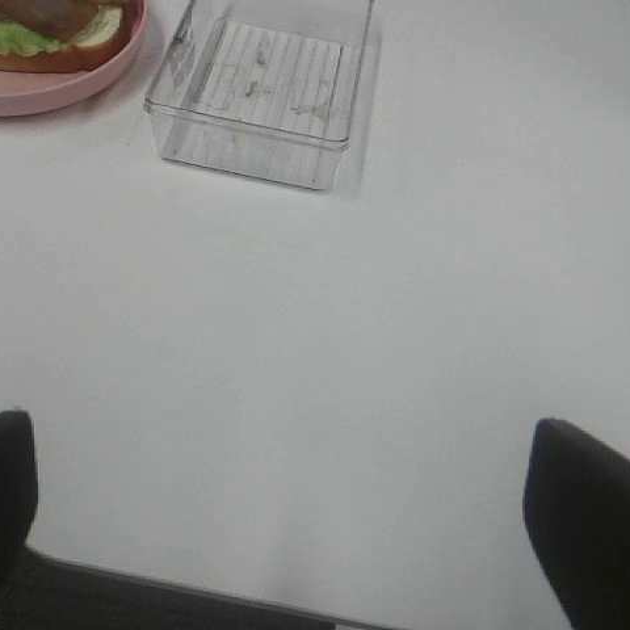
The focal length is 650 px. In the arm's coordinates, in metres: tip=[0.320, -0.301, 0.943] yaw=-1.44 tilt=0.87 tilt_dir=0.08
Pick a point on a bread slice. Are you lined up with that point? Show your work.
Bread slice: at (96, 45)
Where the gripper would land if lowered straight down: (249, 578)
Offset right in the picture ≈ -0.117 m
Offset up in the picture ≈ 0.351 m
Picture right, in the arm's axes = (cos(yaw), sin(yaw)) = (cos(-1.44), sin(-1.44)) = (0.130, -0.991)
Picture up, in the arm's axes = (-sin(yaw), cos(yaw)) = (0.991, 0.130)
Move = offset right * picture right + offset up * picture up = -0.117 * (0.130, -0.991) + 0.351 * (0.991, 0.130) = (0.333, 0.162) m
Goal = tip + move = (0.320, -0.301) + (0.333, 0.162) = (0.653, -0.139) m
Length of the move = sqrt(0.333^2 + 0.162^2) = 0.370 m
Lined up (within 0.02 m)? 0.370 >= 0.02, so no
